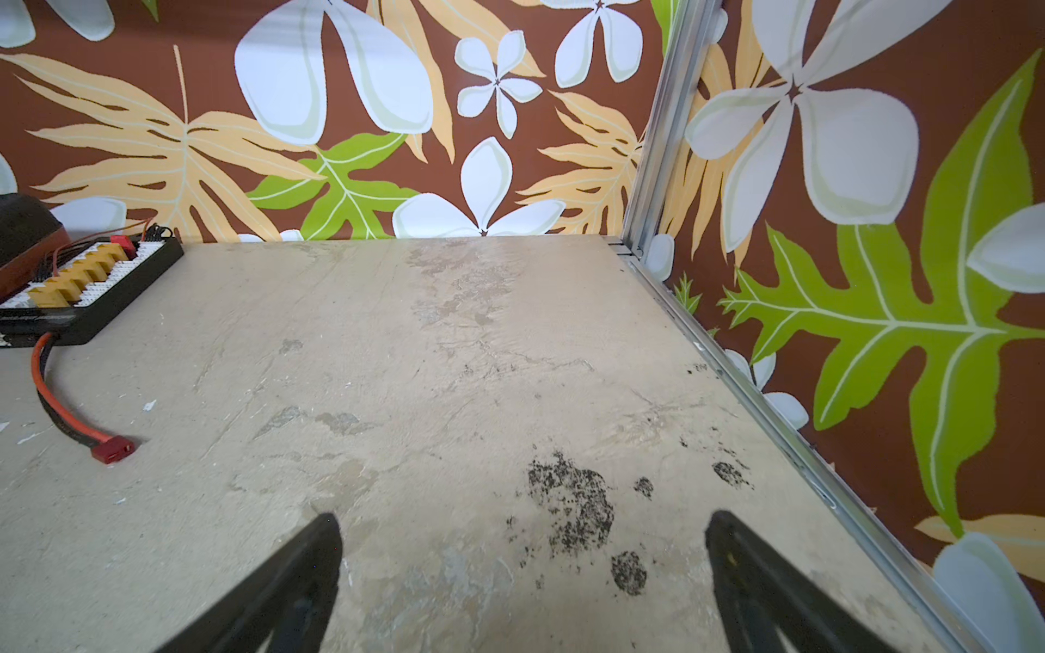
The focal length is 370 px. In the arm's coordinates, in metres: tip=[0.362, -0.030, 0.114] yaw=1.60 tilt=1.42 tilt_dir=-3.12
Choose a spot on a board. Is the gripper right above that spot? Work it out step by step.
Board: pixel (90, 283)
Spot straight below the gripper: below the image
Gap right in the image ≈ -0.345 m
Gap up in the image ≈ 0.219 m
Image right, in the arm's axes = (cos(yaw), sin(yaw)) = (cos(1.60), sin(1.60)) = (-0.029, 1.000)
Image up, in the arm's axes = (-sin(yaw), cos(yaw)) = (-1.000, -0.029)
Move = gap right · image right + gap up · image up = -0.345 · (-0.029, 1.000) + 0.219 · (-1.000, -0.029) = (-0.209, -0.351) m
Target = tip + move = (0.362, -0.030) + (-0.209, -0.351) = (0.153, -0.381) m
Distance to move = √((-0.209)² + (-0.351)²) = 0.409 m
Lined up (within 0.02 m)? 0.409 ≥ 0.02, so no
